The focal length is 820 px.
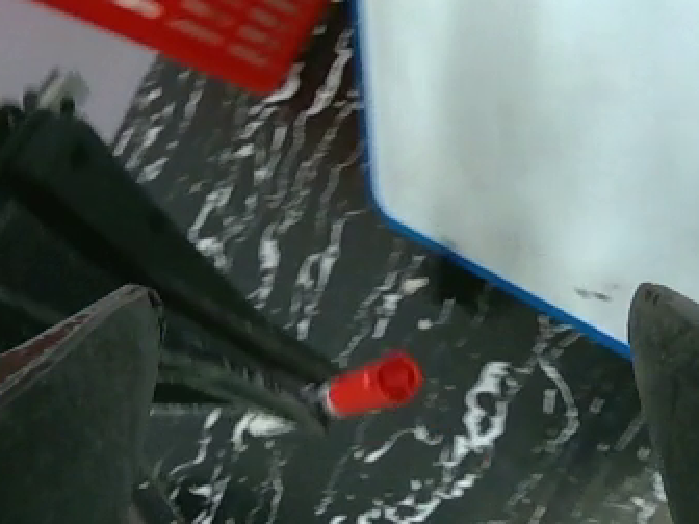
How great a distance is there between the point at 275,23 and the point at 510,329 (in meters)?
0.301

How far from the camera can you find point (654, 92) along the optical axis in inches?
10.75

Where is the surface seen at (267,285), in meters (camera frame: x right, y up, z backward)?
(-0.054, -0.015, -0.557)

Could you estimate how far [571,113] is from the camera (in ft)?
1.020

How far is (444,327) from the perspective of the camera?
0.436 metres

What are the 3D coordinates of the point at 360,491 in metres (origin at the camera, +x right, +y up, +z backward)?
(0.007, -0.122, -0.446)

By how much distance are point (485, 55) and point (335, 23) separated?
0.895 ft

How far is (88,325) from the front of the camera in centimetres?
12.3

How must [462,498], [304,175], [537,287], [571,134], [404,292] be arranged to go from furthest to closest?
1. [304,175]
2. [404,292]
3. [462,498]
4. [537,287]
5. [571,134]

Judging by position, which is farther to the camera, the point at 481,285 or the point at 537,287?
the point at 481,285

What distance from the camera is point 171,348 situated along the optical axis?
242 millimetres

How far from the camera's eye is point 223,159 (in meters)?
0.645

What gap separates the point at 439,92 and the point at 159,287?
0.601 feet

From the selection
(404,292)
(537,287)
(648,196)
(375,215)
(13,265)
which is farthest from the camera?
(375,215)

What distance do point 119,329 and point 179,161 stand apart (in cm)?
58.4

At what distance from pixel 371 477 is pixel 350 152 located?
8.18 inches

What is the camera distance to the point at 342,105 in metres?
0.556

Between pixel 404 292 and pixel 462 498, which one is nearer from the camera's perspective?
pixel 462 498

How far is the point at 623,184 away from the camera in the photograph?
0.986 ft

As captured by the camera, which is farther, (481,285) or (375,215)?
(375,215)

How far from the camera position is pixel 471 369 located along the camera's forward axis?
416 mm

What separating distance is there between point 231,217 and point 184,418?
0.148 metres

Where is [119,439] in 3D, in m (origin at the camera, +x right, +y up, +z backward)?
(-0.035, -0.027, -0.130)
